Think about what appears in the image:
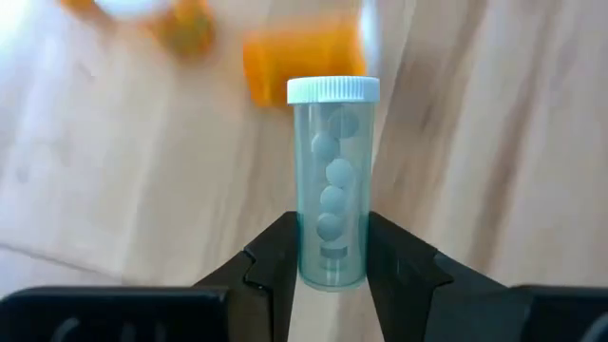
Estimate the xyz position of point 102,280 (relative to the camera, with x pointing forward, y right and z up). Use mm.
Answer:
(185, -124, -65)

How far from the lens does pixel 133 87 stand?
0.186 meters

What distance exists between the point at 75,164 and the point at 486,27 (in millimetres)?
266

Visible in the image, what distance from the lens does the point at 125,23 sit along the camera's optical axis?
18.6cm

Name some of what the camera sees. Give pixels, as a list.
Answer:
- clear medicine bottle [332, 180]

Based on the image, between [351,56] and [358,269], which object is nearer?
[358,269]

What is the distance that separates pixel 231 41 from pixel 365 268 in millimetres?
156

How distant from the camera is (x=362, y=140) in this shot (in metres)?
0.089

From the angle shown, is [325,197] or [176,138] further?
[176,138]

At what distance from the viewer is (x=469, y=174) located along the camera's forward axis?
0.187m

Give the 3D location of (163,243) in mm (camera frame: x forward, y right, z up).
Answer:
(185, -86, -43)

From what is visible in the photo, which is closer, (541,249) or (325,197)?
(325,197)

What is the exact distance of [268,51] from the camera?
16.6 centimetres

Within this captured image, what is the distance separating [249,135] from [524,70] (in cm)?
17.4

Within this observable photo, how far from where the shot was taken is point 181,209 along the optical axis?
186 mm

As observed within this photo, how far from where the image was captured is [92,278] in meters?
0.185

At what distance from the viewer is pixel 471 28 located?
0.187 meters

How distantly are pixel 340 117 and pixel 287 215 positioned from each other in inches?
1.45
